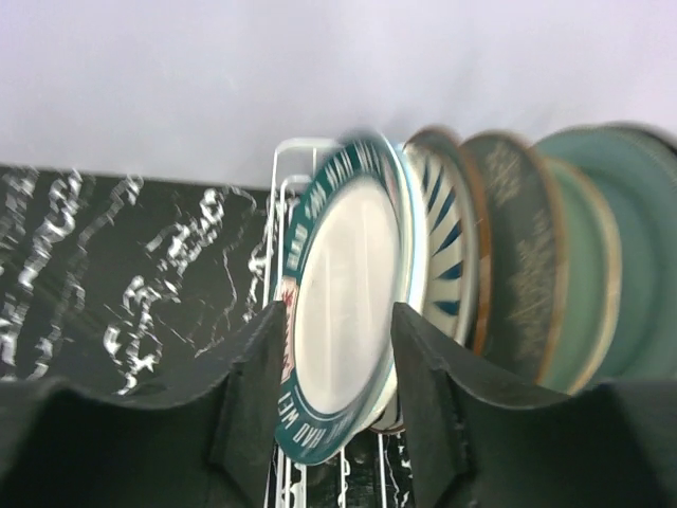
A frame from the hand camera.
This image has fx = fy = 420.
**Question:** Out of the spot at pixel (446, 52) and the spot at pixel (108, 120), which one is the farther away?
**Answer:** The spot at pixel (108, 120)

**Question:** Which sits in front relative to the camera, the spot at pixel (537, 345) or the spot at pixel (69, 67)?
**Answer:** The spot at pixel (537, 345)

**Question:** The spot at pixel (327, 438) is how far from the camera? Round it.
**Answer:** Approx. 23cm

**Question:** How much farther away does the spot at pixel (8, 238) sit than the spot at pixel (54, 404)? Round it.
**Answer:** Approx. 38cm

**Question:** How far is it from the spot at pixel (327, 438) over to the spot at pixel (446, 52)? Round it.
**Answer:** Approx. 29cm

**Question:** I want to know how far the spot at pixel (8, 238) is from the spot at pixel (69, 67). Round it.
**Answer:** Approx. 19cm

